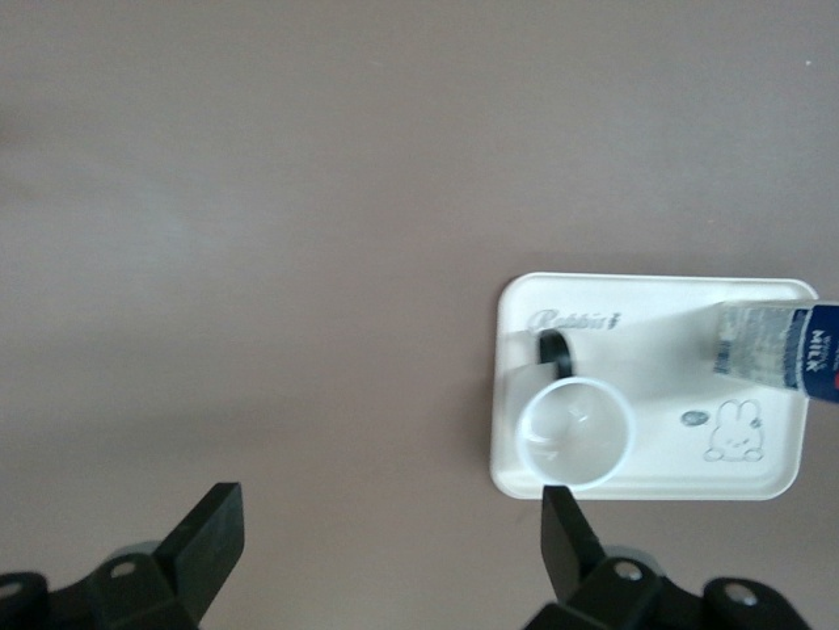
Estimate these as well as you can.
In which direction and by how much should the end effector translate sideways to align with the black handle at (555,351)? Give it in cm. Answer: Right: 12.1 centimetres
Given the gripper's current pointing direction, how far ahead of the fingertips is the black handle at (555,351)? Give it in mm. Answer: 268 millimetres
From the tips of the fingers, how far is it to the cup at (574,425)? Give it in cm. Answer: 36.5 centimetres
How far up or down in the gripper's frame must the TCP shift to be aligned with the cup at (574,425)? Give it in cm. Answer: Down: 6.8 centimetres
